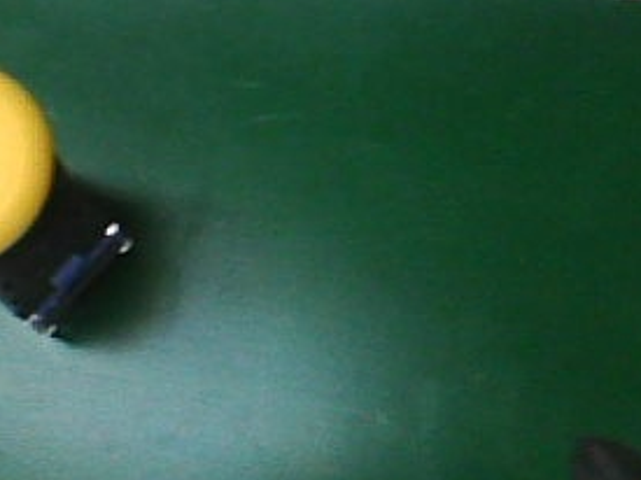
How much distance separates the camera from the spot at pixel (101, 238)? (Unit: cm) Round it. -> 24 centimeters
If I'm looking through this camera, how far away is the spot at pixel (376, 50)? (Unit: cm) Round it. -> 27 centimeters
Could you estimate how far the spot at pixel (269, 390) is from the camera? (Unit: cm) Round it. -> 26 centimeters
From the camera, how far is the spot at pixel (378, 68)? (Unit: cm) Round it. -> 27 centimeters
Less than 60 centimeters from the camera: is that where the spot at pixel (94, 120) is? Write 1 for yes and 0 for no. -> 1
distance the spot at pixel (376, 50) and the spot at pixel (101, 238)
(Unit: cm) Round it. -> 8 centimeters
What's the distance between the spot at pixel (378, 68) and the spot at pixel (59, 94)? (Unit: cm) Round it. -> 8 centimeters
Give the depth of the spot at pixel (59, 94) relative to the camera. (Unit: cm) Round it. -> 27 centimeters
